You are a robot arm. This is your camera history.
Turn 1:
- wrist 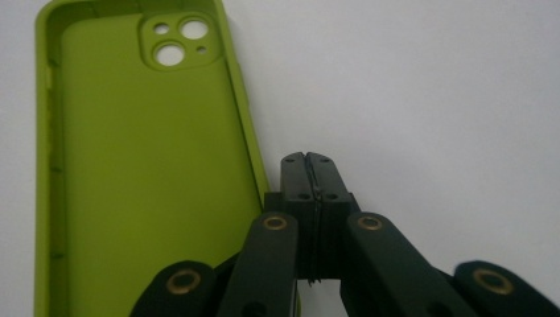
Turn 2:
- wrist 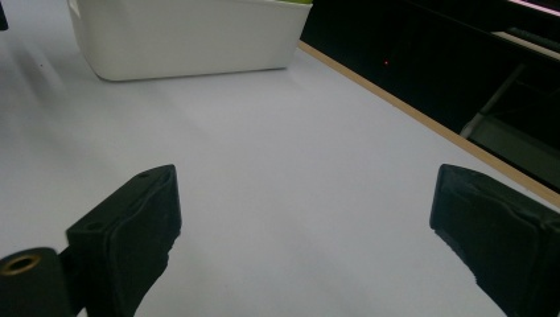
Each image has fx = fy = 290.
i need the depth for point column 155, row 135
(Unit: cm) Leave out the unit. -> 25
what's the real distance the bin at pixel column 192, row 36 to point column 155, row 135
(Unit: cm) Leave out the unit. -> 12
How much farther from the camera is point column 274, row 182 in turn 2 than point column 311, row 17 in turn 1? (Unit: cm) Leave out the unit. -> 9
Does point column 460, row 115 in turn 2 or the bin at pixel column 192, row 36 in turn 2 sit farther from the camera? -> point column 460, row 115 in turn 2
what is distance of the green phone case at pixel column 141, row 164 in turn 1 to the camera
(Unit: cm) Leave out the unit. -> 10
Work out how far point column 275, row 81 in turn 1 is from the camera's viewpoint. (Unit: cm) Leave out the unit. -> 13
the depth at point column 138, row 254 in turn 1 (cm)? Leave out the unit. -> 9
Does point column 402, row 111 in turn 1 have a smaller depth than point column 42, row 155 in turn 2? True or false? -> True.
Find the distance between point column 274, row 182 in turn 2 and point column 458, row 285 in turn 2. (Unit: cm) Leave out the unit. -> 16
